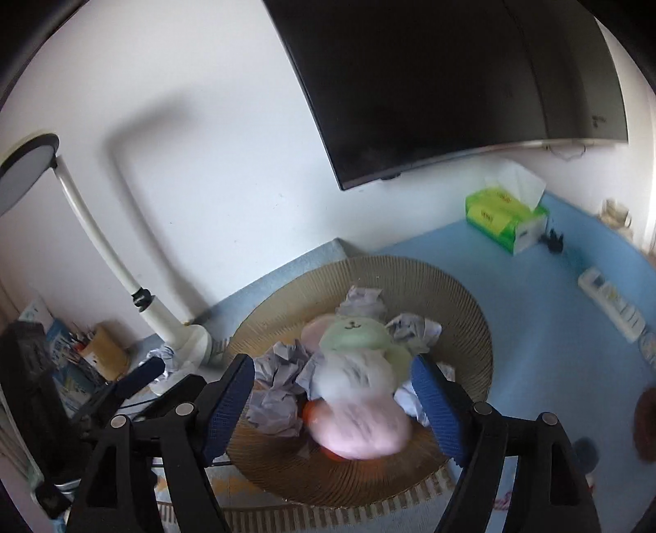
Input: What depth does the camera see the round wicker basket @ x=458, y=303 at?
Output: 20.8 centimetres
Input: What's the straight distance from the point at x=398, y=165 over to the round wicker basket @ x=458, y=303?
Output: 16.7 centimetres
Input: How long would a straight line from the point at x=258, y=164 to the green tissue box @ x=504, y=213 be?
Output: 37.3 centimetres
